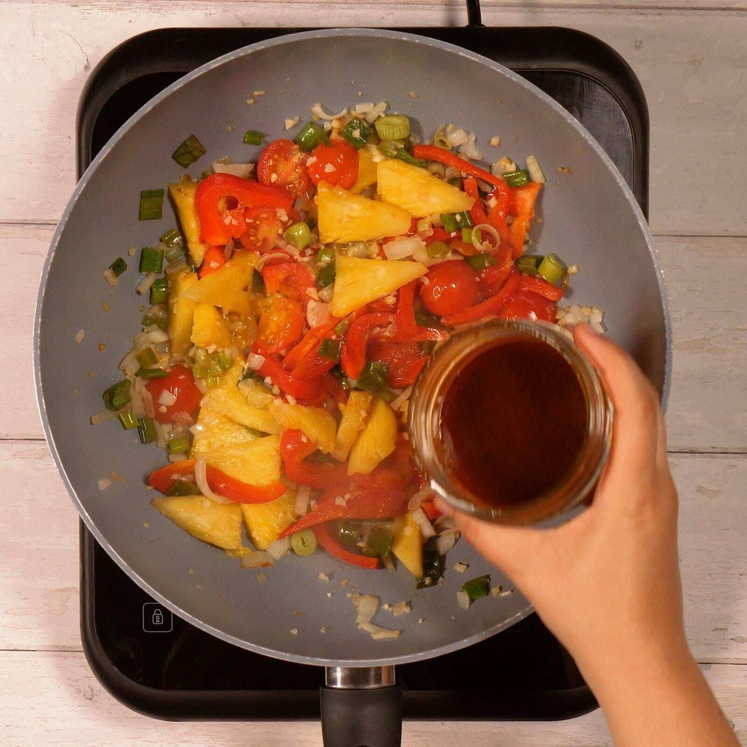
Question: How long do you think the pineapple chunk at column 418, row 190 is?
Answer: About 4.6 cm.

Question: Tell me how wide the black induction cooktop at column 286, row 687 is.
Answer: About 33.5 cm.

Question: For a two-finger grasp, how wide is the glass jar at column 435, row 403?
Answer: About 8.3 cm.

Question: how wide the red bell pepper slice at column 241, row 195 is?
Answer: About 2.9 cm.

Question: Please work out how wide the cherry tomato half at column 178, row 390 is.
Answer: About 2.6 cm.

